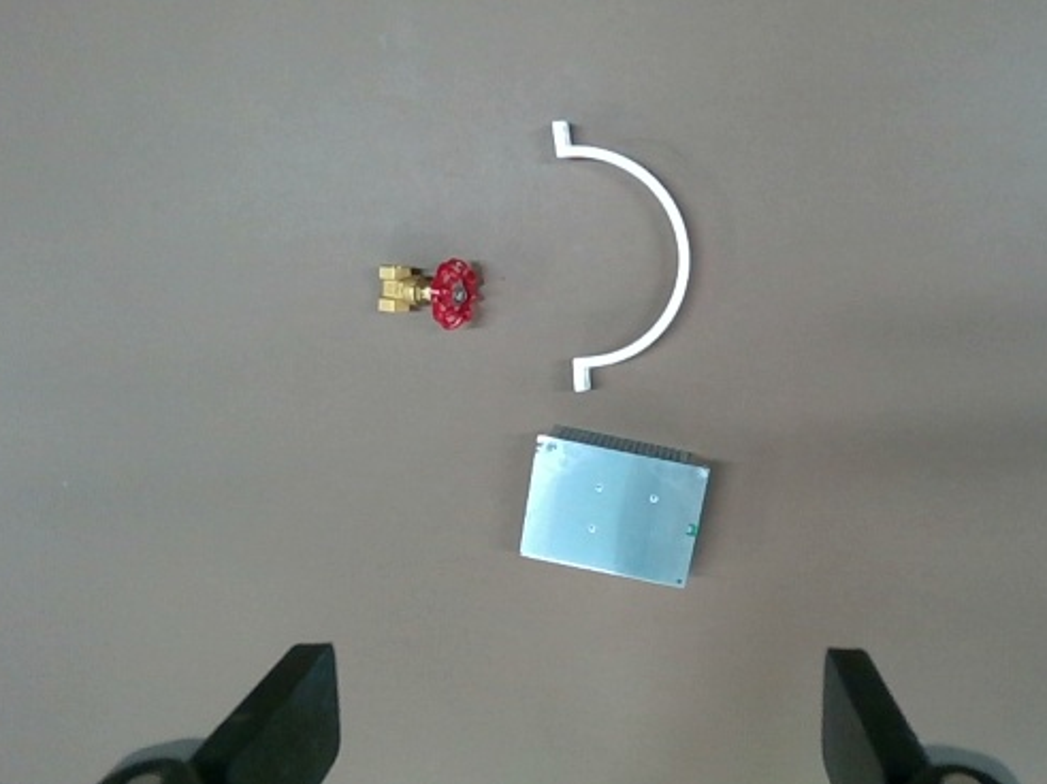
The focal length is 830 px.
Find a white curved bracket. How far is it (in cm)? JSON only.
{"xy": [566, 150], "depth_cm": 59.1}
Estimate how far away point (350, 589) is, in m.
0.69
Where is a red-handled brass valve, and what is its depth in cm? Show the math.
Position in the image: (408, 288)
Endpoints: (380, 294), (476, 294)
Apparent span = 476 − 380 = 96 px
Actual span ≈ 7.3 cm
Distance from the camera = focal length × actual span / apparent span = 830 × 7.3 / 96 = 63.1 cm
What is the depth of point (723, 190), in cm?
60.7
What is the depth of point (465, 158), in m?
0.62
